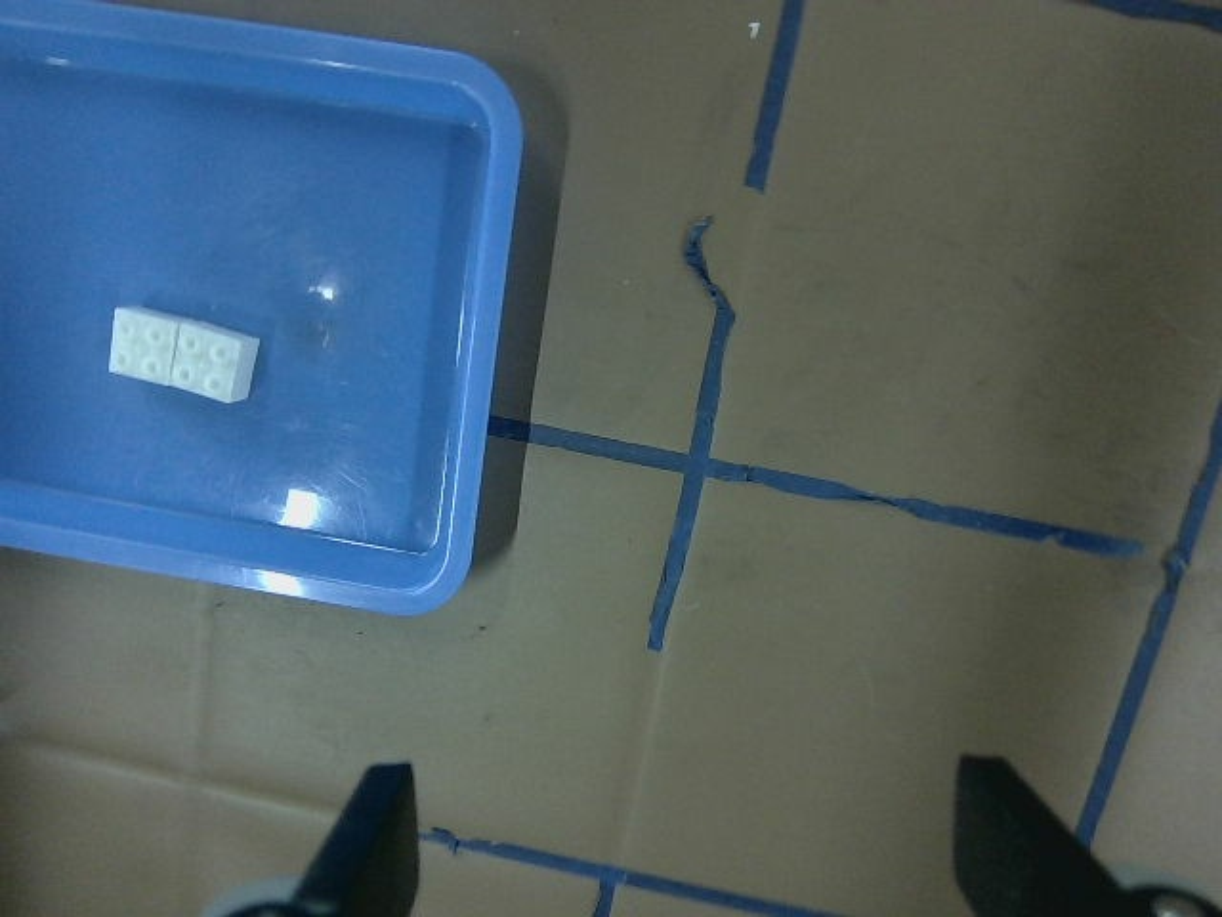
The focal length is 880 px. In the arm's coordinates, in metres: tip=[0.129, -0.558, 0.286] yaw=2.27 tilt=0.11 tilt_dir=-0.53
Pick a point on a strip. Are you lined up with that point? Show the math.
Strip: at (1177, 562)
Going straight down, the gripper lands at: (702, 499)
Gap right in the image ≈ 0.230 m
Gap up in the image ≈ -0.030 m
Image right, in the arm's axes = (cos(yaw), sin(yaw)) = (cos(2.27), sin(2.27)) = (-0.644, 0.765)
Image up, in the arm's axes = (-sin(yaw), cos(yaw)) = (-0.765, -0.644)
Move = gap right * image right + gap up * image up = 0.230 * (-0.644, 0.765) + (-0.030) * (-0.765, -0.644) = (-0.125, 0.195) m
Goal = tip + move = (0.129, -0.558) + (-0.125, 0.195) = (0.004, -0.363) m
Distance to move = sqrt((-0.125)^2 + 0.195^2) = 0.232 m
Lined up (within 0.02 m)? 0.232 >= 0.02, so no
